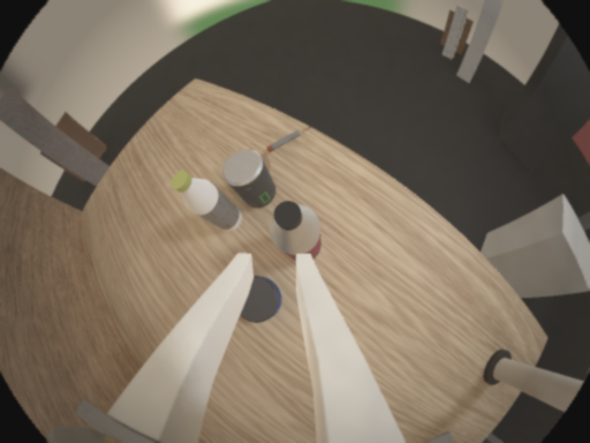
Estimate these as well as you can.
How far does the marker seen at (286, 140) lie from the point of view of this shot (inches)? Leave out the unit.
17.7

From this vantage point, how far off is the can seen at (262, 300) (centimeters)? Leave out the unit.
32.9

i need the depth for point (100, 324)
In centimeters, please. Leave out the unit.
32.8

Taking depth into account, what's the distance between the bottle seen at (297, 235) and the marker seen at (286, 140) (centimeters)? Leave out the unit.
29.5

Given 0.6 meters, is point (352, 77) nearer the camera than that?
No

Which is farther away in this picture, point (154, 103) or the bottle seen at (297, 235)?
point (154, 103)

